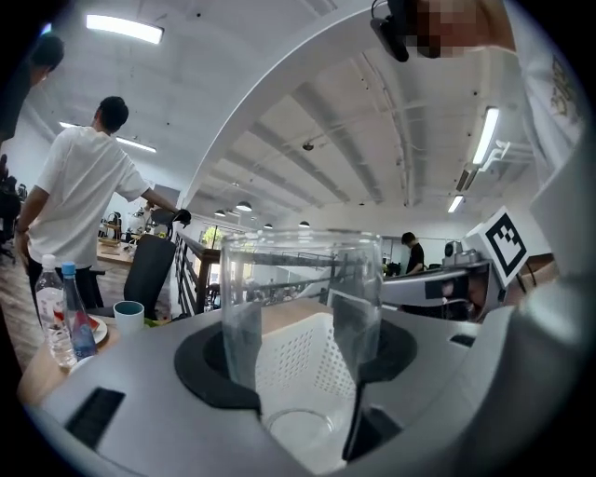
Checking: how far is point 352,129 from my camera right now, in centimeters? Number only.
241.6

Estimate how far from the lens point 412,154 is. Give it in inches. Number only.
93.4

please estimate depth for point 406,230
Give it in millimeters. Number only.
4762

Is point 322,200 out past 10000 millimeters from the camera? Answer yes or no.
no

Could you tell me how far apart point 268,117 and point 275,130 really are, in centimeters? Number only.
41.2

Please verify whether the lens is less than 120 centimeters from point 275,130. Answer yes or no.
no

